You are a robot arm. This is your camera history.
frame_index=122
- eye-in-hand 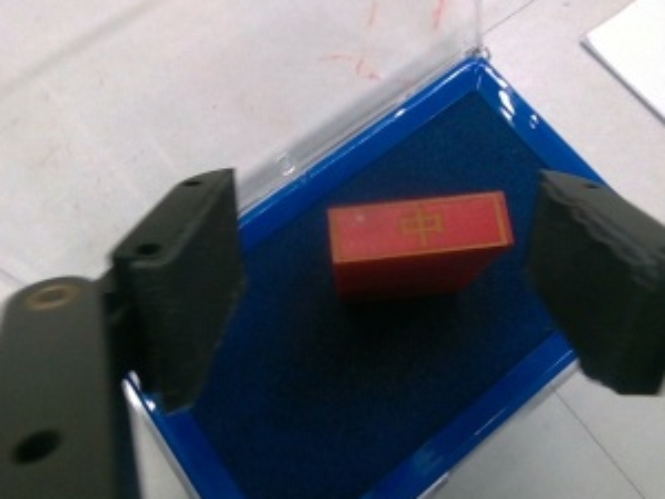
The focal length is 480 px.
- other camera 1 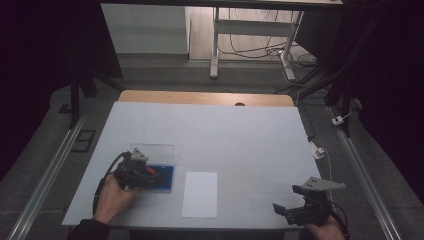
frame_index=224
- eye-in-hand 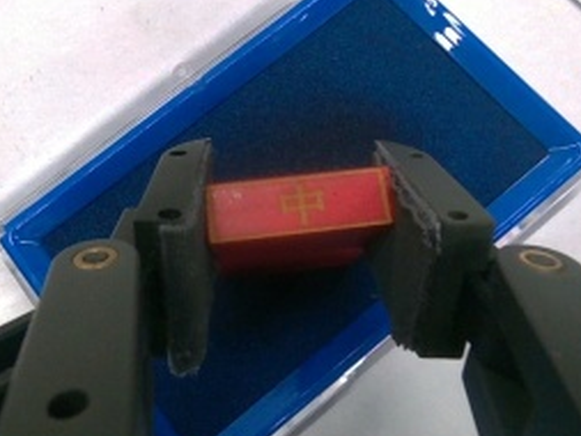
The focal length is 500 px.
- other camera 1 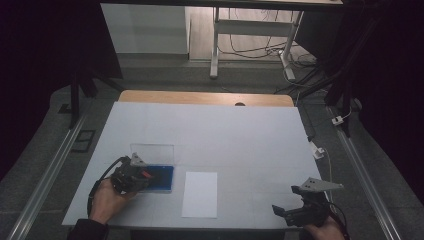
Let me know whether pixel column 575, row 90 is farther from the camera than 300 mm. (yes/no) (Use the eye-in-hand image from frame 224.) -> No
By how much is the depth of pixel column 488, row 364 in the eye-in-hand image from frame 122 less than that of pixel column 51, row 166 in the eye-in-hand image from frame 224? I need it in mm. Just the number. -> 25
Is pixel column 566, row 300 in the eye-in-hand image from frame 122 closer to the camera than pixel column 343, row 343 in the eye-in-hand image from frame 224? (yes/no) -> Yes
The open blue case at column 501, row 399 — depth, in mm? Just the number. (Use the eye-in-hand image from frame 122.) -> 115
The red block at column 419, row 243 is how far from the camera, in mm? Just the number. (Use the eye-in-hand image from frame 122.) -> 92
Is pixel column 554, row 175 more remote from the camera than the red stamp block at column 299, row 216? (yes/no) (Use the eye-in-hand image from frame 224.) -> Yes
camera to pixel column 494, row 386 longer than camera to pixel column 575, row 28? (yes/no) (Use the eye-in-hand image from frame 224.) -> No
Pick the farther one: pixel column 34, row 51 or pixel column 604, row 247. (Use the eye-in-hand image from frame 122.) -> pixel column 34, row 51
